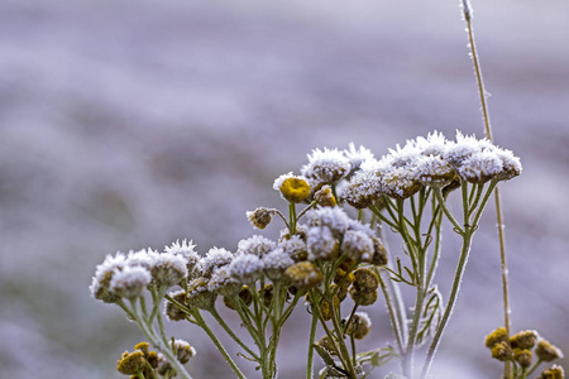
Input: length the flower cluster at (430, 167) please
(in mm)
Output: About 44 mm
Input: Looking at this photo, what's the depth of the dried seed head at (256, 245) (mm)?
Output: About 212 mm
